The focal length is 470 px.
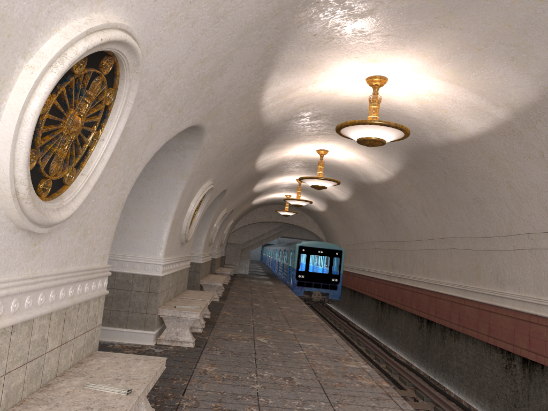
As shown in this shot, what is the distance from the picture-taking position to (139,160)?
4162mm

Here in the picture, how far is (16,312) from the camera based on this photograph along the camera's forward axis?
254 centimetres

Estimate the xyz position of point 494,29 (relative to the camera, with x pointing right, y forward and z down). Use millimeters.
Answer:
(2221, 4775, -1769)

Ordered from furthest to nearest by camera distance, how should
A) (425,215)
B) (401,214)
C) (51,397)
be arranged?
(401,214)
(425,215)
(51,397)

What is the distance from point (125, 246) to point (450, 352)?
281 inches

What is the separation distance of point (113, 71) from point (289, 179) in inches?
520

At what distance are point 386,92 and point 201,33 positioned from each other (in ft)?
13.6

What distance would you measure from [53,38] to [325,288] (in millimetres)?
19045

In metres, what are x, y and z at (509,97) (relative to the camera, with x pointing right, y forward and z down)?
(2.86, 5.77, -1.32)

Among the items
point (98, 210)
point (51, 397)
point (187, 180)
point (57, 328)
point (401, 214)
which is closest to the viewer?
point (51, 397)

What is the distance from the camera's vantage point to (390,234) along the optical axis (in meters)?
14.0

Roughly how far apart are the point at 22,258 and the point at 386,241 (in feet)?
42.7

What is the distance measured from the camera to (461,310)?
31.2 feet

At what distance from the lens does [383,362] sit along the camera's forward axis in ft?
39.3

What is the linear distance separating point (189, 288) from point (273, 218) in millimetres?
13173

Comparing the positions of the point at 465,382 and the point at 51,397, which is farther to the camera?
the point at 465,382

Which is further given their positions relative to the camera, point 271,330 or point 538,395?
point 271,330

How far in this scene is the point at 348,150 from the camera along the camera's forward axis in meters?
10.9

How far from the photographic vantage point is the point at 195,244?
12830 millimetres

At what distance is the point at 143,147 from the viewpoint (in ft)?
13.4

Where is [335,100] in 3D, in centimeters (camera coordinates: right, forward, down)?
(98, 752, -167)

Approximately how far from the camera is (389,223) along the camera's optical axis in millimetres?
13697

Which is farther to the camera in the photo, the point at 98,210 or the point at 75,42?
the point at 98,210
